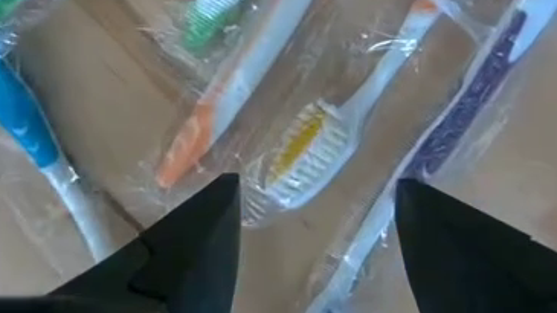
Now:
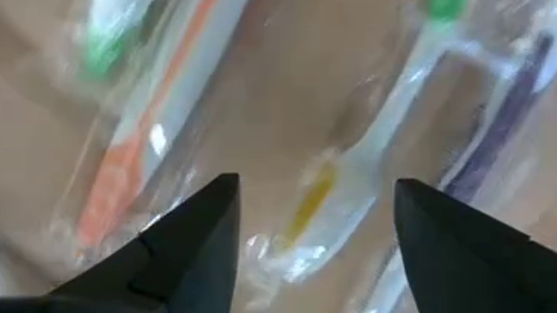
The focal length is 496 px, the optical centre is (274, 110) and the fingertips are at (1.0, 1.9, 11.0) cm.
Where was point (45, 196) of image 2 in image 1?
[136, 144]
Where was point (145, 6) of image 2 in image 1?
out of view
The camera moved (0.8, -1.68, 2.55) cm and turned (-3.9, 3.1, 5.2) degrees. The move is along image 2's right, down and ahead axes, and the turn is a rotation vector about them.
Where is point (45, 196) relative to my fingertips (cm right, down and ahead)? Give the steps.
Match in image 1: (136, 144)
Lens distortion: small
Corrected for the turn = (136, 144) rotated by (3.9, -3.1, -5.2) degrees = (109, 124)
Parallax in y = 124 - 196 = -72 px
Pixels from centre = 124 - 110 = 14 px
Depth = (focal length * move down - pixels from centre * move ahead) / parallax = (496 * (-1.68) - 14 * 2.55) / (-72) = (-833.28 - 35.7) / (-72) = -868.98 / (-72) = 12.1 cm
Right of the camera = (x - centre x) * depth / focal length = (45 - 274) * 12.1 / 496 = -5.6 cm
Down from the camera = (y - centre y) * depth / focal length = (196 - 110) * 12.1 / 496 = 2.1 cm
From the fingertips = (right, down, depth) - fingertips = (-5.6, 2.1, 12.1) - (1.0, 1.9, 11.0) = (-6.6, 0.2, 1.1) cm
Is that point where the fingertips would close? no
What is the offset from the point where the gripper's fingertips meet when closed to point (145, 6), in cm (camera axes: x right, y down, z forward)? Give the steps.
Match in image 1: out of view, so can't triangulate
Depth by eye: about 10.6 cm
Right of the camera = (x - centre x) * depth / focal length = (145 - 274) * 10.6 / 496 = -2.8 cm
Down from the camera = (y - centre y) * depth / focal length = (6 - 110) * 10.6 / 496 = -2.2 cm
From the fingertips = (right, down, depth) - fingertips = (-2.8, -2.2, 10.6) - (1.0, 1.9, 11.0) = (-3.8, -4.1, -0.4) cm
Is that point where the fingertips would close? no
